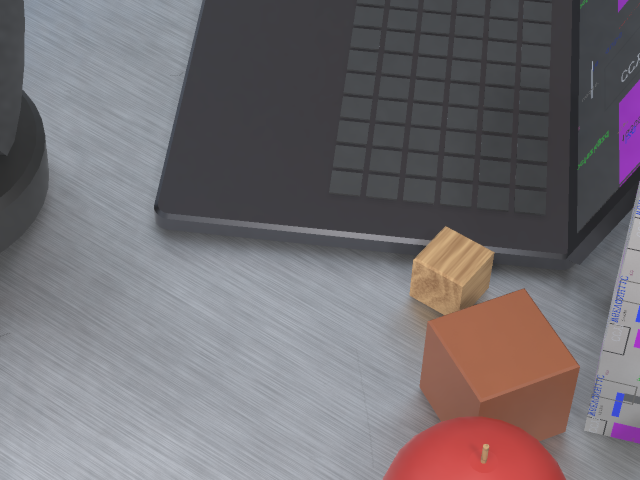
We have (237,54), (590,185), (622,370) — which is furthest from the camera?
(237,54)

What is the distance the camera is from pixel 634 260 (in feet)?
2.457

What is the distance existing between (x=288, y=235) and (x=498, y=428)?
0.199m

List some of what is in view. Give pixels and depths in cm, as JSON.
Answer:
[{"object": "cube", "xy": [451, 272], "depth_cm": 86.5}]

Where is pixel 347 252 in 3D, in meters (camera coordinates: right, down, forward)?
(0.014, 0.006, 0.910)

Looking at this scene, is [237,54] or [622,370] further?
[237,54]

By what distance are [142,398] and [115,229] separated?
4.32 inches

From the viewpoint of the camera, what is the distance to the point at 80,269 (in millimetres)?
896

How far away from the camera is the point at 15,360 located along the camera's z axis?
2.805 ft

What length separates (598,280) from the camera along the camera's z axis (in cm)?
90.3

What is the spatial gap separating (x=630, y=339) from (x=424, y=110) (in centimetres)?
22.7

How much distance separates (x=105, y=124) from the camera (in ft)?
3.171

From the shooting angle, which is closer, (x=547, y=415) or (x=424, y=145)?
(x=547, y=415)

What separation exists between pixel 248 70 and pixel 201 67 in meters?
0.026

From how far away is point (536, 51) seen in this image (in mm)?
1000

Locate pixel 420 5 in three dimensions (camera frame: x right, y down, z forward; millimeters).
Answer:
(57, -134, 1025)

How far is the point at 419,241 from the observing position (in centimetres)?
90.1

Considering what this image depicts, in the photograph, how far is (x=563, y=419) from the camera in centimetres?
82.8
